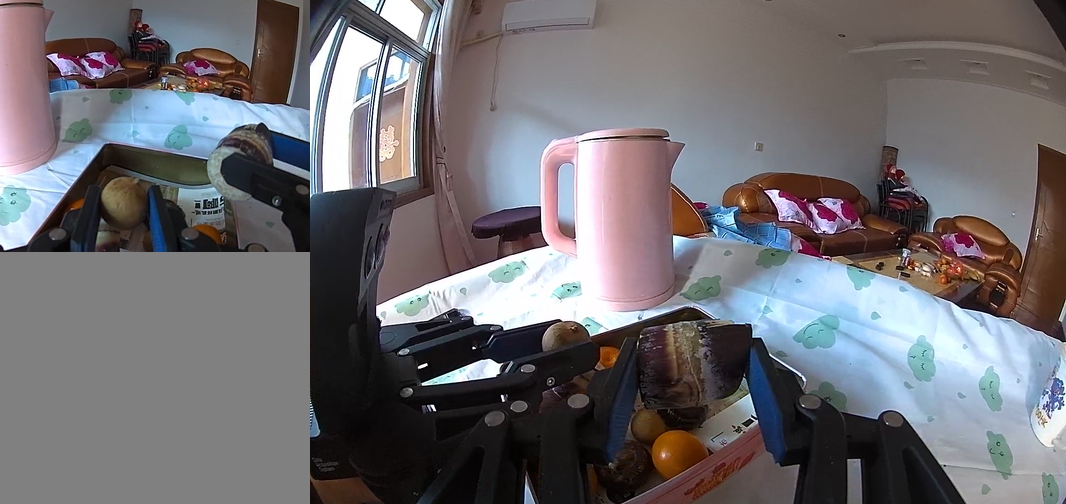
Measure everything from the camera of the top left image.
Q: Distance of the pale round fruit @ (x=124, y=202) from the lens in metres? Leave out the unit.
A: 0.10
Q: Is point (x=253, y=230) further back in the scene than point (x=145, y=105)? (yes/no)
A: no
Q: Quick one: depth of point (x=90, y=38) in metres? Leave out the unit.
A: 3.12
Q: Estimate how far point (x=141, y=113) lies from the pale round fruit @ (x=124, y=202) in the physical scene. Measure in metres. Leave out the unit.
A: 0.32
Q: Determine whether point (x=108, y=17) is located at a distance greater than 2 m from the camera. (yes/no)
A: yes
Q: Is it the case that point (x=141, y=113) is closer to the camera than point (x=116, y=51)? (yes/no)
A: yes
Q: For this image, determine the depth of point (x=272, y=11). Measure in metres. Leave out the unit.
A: 3.41
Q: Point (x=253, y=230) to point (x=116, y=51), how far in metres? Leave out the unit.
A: 3.76
